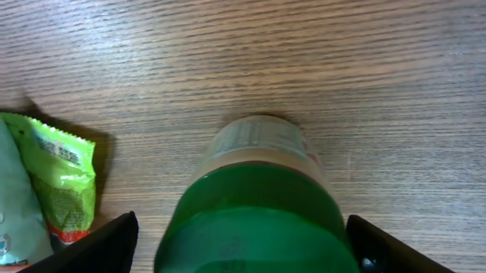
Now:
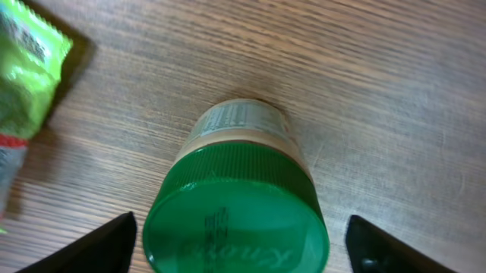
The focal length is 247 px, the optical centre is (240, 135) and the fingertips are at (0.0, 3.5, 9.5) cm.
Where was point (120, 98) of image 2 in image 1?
[147, 173]
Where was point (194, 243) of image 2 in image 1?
out of view
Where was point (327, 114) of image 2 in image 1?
[341, 126]
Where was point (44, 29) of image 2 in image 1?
[72, 140]
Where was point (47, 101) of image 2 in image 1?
[92, 194]
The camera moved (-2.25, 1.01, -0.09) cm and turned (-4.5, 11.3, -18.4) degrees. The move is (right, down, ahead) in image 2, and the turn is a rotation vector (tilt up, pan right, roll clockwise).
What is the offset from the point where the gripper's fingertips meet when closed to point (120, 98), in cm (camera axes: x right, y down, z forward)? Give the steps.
In image 1: (147, 173)
Lens distortion: small
Corrected for the turn = (147, 173) rotated by (4.5, -11.3, 18.4) degrees = (82, 114)
Parallax in x = 82 - 120 = -38 px
Pixels from centre = 82 - 240 = -158 px
Depth = (focal length * move right - pixels from centre * move ahead) / parallax = (247 * (-2.25) - (-158) * (-0.09)) / (-38) = (-555.75 - 14.22) / (-38) = -569.97 / (-38) = 15.0 cm
Right of the camera = (x - centre x) * depth / focal length = (120 - 240) * 15.0 / 247 = -7.3 cm
Down from the camera = (y - centre y) * depth / focal length = (98 - 135) * 15.0 / 247 = -2.2 cm
Offset = (right, down, depth) - fingertips = (-7.3, -2.2, 15.0) - (0.0, 3.5, 9.5) = (-7.3, -5.7, 5.5) cm
Between the fingers? no
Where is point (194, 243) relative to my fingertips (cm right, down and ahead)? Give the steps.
In image 1: out of view, so can't triangulate
Depth by eye ~ 8.4 cm
Right of the camera = (x - centre x) * depth / focal length = (194 - 240) * 8.4 / 247 = -1.6 cm
Down from the camera = (y - centre y) * depth / focal length = (243 - 135) * 8.4 / 247 = 3.7 cm
Offset = (right, down, depth) - fingertips = (-1.6, 3.7, 8.4) - (0.0, 3.5, 9.5) = (-1.6, 0.2, -1.1) cm
Between the fingers? yes
